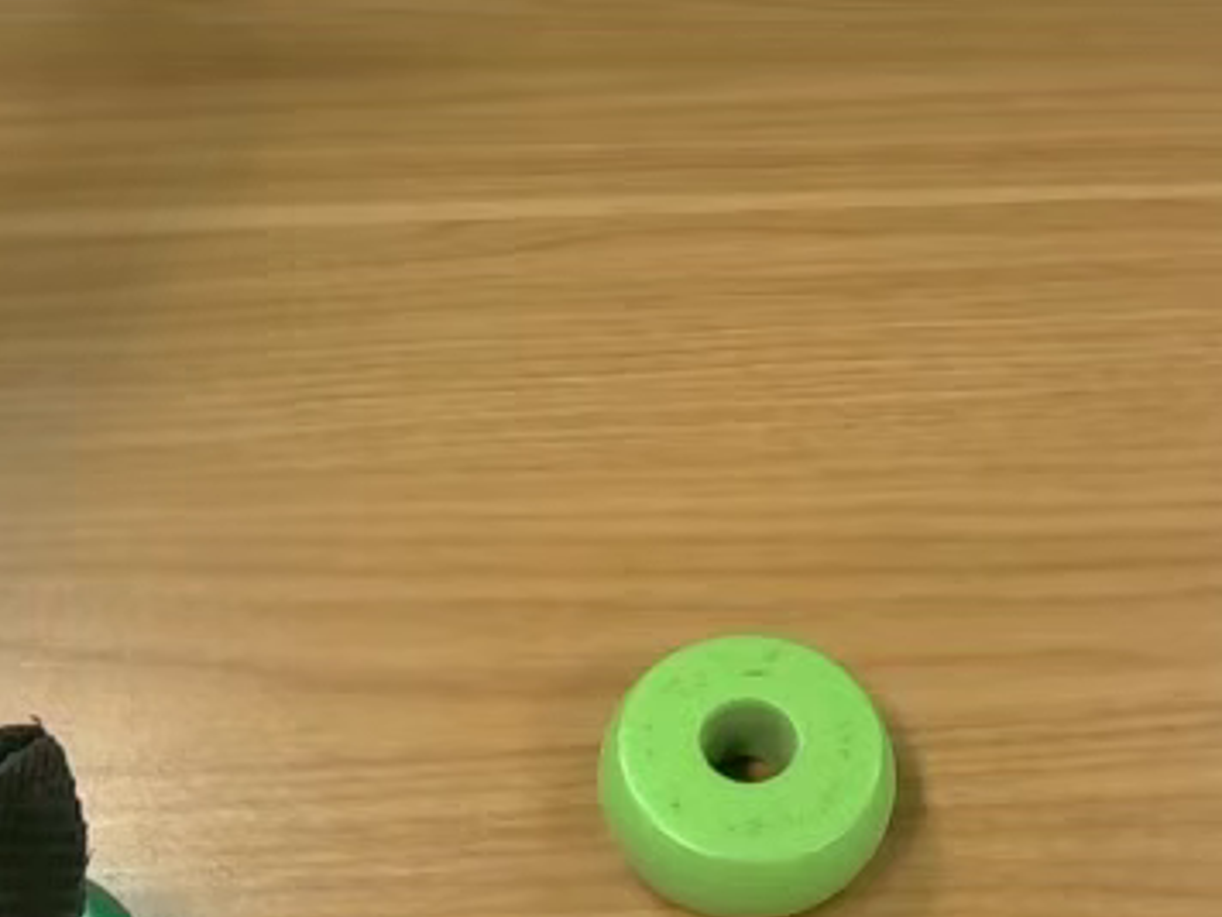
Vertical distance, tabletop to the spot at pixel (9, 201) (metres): 0.000
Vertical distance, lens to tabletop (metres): 0.227
